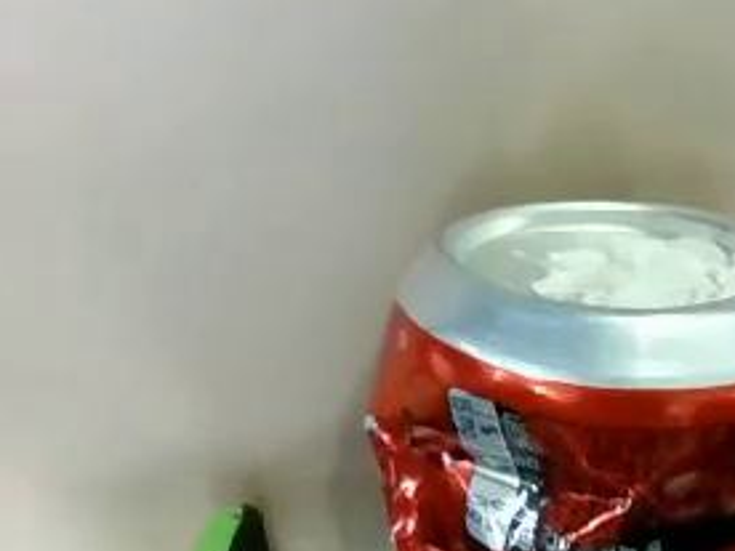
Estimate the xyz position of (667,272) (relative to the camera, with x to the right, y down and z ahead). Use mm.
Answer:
(33, 0, 106)

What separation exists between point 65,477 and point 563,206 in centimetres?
8.8

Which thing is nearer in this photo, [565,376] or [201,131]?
[565,376]

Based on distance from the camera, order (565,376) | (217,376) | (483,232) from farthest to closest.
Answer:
(217,376) → (483,232) → (565,376)

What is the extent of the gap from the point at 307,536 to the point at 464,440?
0.184 ft

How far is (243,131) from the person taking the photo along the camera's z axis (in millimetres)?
131

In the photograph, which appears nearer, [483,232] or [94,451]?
[483,232]

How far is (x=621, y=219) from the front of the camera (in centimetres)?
12.2

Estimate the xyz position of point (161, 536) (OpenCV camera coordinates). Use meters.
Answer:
(-0.034, 0.042, 0.153)

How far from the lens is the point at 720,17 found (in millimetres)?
125

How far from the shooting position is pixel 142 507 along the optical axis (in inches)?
5.93

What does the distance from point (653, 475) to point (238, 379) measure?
0.218 ft

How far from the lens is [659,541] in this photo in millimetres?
103

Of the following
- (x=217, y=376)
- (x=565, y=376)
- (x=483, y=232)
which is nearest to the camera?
(x=565, y=376)

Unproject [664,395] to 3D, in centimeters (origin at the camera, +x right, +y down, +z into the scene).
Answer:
(3.0, 1.2, 9.6)

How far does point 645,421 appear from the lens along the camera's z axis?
3.82 inches

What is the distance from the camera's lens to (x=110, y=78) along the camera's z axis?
129 millimetres

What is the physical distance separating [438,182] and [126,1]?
4.9 centimetres

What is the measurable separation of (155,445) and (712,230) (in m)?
0.09

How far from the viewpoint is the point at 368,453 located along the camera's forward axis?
0.484ft

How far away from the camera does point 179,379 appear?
14.3cm

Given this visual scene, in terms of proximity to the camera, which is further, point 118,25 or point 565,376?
point 118,25
